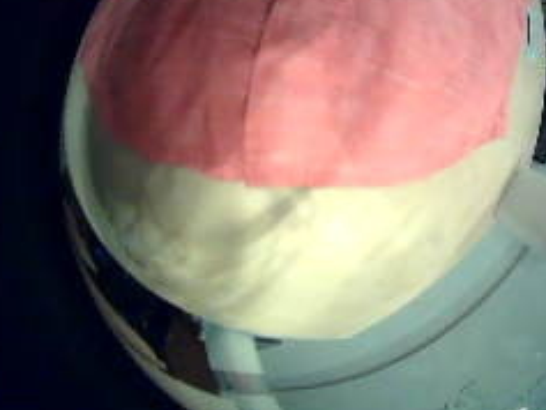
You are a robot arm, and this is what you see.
whether the point at (300, 263) is farther from the viewer than the point at (376, 58)
Answer yes or no.
=> Yes
Which is the closer of the two, the point at (464, 116) or the point at (468, 217)?
=> The point at (464, 116)
what is distance of the point at (355, 275) to the camera
=> 20.0 cm
What's nearer the camera in this picture, the point at (316, 3) or the point at (443, 217)?
=> The point at (316, 3)
Measure how far the point at (316, 3) and the point at (468, 217) are from each other.
=> 35.3 cm
